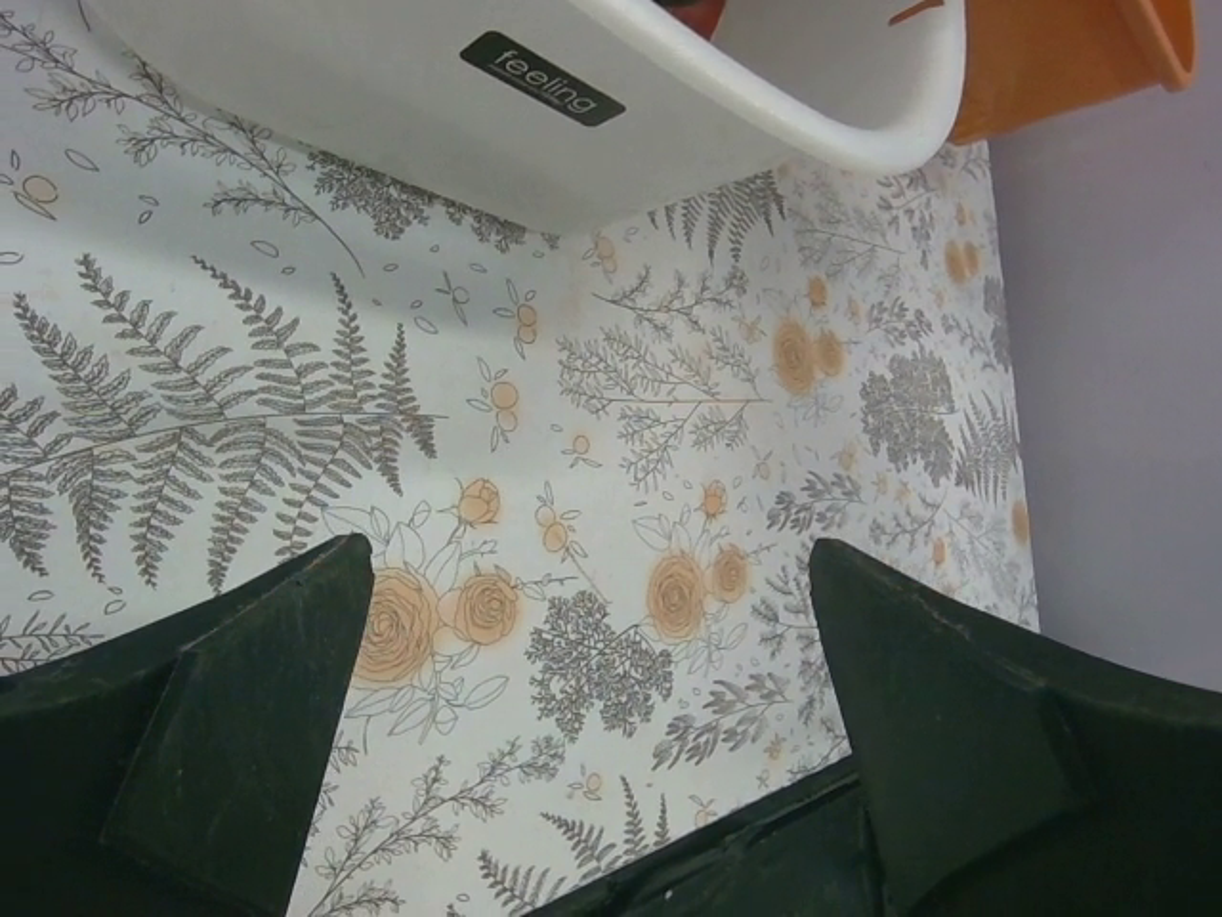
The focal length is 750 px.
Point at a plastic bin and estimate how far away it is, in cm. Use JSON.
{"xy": [634, 115], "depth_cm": 20.5}
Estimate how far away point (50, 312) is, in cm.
19.7
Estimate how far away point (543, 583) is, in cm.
29.9
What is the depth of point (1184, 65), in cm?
51.2
